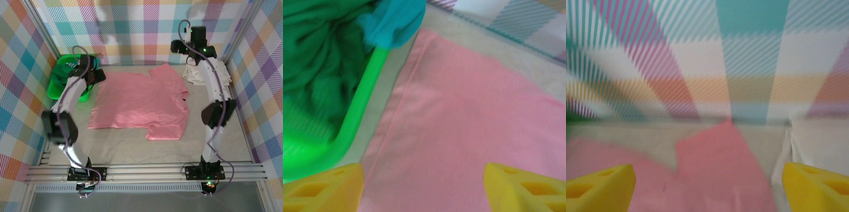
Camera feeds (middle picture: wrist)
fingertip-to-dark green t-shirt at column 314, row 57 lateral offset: 14cm to the left.
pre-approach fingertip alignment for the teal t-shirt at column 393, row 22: 3cm to the left / 7cm up.
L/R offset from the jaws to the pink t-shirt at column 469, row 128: 8cm to the right.
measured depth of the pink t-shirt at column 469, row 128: 31cm.
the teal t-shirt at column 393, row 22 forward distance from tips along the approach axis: 16cm.
